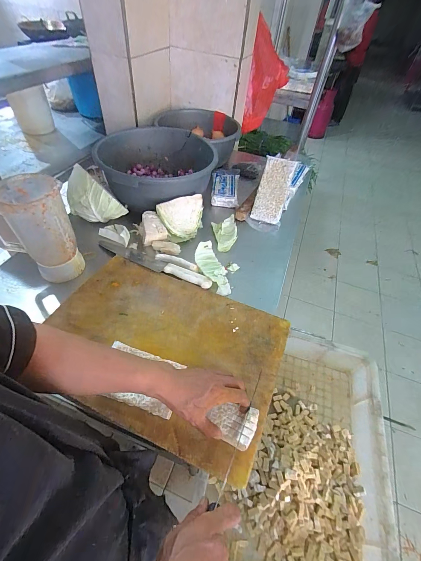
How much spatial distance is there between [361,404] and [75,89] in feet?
5.340

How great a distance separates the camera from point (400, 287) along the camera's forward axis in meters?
1.797

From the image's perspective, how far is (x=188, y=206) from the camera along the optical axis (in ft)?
2.500

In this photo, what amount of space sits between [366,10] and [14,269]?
5.011 feet

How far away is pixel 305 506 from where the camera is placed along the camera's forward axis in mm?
639

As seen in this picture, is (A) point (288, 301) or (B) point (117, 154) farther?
(A) point (288, 301)

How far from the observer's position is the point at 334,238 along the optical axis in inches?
82.57

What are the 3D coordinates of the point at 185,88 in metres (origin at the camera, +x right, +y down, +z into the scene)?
(-0.101, -0.791, 1.080)

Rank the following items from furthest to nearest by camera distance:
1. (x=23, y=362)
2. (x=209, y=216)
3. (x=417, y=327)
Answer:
(x=417, y=327) → (x=209, y=216) → (x=23, y=362)

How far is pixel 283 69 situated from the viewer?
1169mm

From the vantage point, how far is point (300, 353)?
37.28 inches

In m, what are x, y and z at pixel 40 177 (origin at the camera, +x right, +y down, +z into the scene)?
(-0.360, -0.218, 0.555)

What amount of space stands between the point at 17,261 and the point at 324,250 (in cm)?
197.6

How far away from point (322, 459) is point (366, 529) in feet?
0.531

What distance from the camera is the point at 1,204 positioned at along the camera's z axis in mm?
479

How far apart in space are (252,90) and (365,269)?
1432 millimetres

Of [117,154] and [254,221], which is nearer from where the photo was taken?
[254,221]

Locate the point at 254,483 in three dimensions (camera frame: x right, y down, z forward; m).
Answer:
(0.116, 0.536, 0.689)

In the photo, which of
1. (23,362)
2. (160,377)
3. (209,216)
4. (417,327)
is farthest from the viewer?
(417,327)

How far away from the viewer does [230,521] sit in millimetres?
306

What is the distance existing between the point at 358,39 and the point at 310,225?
3.983ft

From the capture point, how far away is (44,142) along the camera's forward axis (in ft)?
3.544

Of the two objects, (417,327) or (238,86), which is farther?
(417,327)
